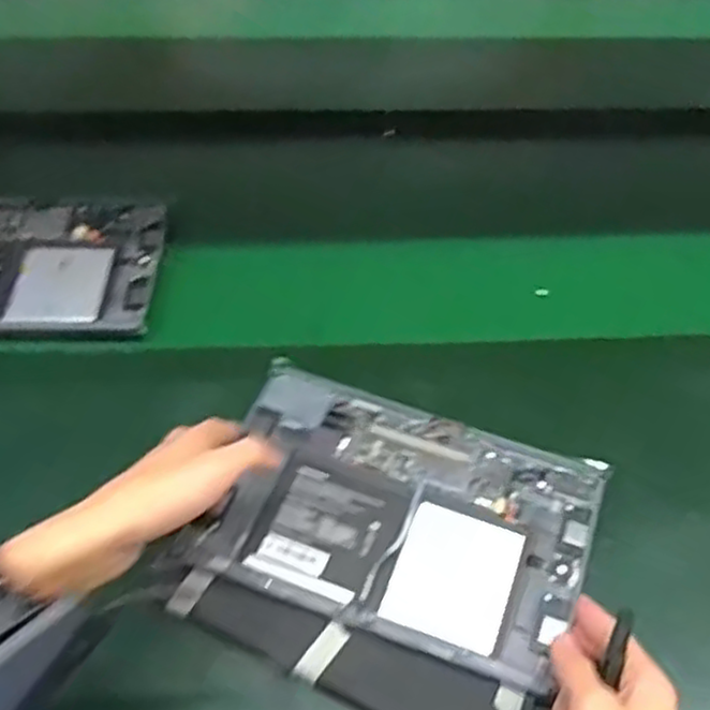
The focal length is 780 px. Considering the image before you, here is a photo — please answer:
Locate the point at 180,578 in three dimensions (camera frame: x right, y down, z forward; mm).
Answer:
(-111, 142, 497)

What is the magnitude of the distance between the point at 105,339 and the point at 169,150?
31.6cm

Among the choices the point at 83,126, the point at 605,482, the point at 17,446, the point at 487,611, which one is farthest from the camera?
the point at 83,126

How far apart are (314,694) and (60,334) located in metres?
0.358

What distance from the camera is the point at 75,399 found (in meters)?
0.634

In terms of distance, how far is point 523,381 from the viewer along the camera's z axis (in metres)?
0.632

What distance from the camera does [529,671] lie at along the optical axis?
46.2cm

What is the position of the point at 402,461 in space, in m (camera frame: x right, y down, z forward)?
(0.034, 0.076, 0.555)

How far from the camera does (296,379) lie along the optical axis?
0.599m

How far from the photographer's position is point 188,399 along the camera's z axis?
2.035ft

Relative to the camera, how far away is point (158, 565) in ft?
1.615

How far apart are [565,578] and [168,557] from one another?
25.7cm

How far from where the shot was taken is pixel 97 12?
47.90 inches

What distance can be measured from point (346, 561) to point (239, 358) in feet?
0.651

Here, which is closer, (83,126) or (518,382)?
(518,382)

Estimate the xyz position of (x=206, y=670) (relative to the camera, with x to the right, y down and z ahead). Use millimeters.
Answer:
(-91, 194, 478)

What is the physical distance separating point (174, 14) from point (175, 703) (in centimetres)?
107.9

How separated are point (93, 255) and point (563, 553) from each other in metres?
0.467

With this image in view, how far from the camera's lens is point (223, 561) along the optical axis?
506 mm

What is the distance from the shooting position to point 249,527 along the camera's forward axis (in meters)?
0.522

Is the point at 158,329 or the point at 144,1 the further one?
the point at 144,1

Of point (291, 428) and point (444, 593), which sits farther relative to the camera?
point (291, 428)

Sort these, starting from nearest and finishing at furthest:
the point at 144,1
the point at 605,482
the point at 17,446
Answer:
1. the point at 605,482
2. the point at 17,446
3. the point at 144,1
